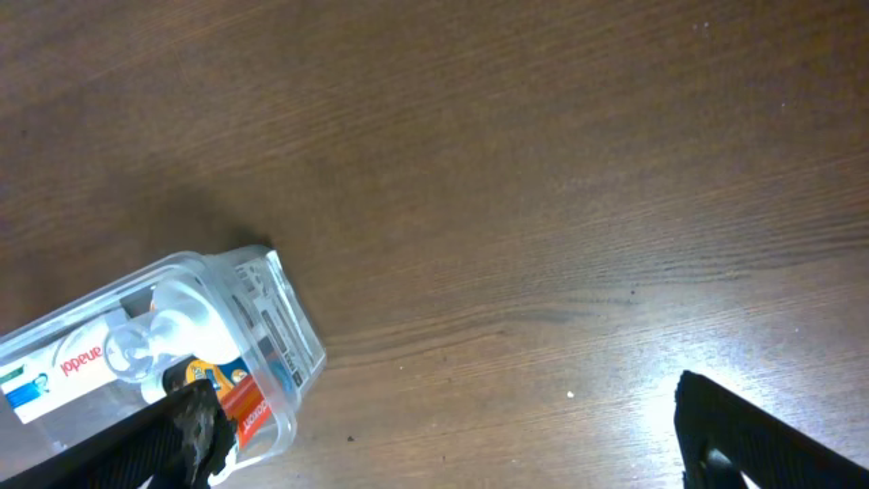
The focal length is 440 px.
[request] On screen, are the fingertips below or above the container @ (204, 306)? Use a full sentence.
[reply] In the image, the fingertips are below the container @ (204, 306).
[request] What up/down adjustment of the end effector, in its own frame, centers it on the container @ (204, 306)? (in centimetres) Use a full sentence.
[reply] In the tool frame, the vertical correction needed to align with the container @ (204, 306) is 6.3 centimetres down.
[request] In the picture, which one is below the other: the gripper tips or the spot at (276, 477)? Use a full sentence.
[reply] In the picture, the spot at (276, 477) is below the gripper tips.
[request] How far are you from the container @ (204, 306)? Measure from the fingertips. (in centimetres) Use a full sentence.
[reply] From the fingertips, the distance to the container @ (204, 306) comes to 19.7 centimetres.
